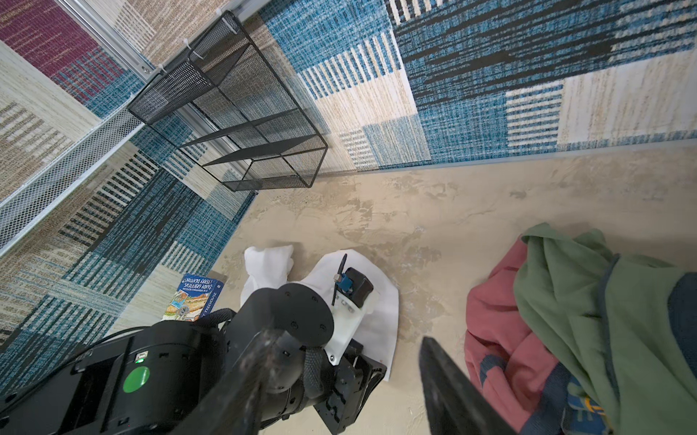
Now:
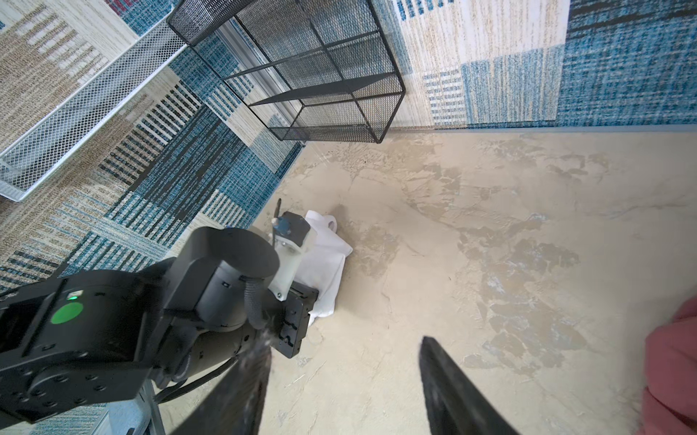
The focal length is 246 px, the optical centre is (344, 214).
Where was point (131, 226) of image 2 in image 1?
[89, 285]
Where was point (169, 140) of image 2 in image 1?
[128, 202]
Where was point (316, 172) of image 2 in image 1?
[267, 215]
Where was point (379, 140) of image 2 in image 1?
[309, 185]
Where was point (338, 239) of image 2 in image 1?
[284, 268]
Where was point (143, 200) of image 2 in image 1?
[102, 258]
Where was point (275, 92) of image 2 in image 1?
[227, 151]
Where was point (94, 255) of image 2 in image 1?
[50, 318]
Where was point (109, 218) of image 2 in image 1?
[67, 279]
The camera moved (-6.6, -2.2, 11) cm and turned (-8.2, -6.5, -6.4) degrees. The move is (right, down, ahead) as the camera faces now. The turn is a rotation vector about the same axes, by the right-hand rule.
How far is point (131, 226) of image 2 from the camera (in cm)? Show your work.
In image 1: (89, 285)
Lens distortion: small
With the camera's turn undone = (89, 285) rotated by (8.2, 6.5, 6.4) degrees = (142, 219)
Shift in x = 142 − 131 = 11 px
Pixels from centre = 142 − 344 = -202 px
Depth = (focal length × move right − pixels from centre × move ahead) / shift = (246 × (-6.6) − (-202) × 11) / 11 = (-1623.6 − (-2222)) / 11 = 598.4 / 11 = 54.4 cm
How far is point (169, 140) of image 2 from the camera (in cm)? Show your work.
In image 1: (128, 202)
Lens distortion: small
With the camera's turn undone = (128, 202) rotated by (8.2, 6.5, 6.4) degrees = (173, 148)
Shift in y = 148 − 140 = 8 px, too small to triangulate
Depth ≈ 57.0 cm
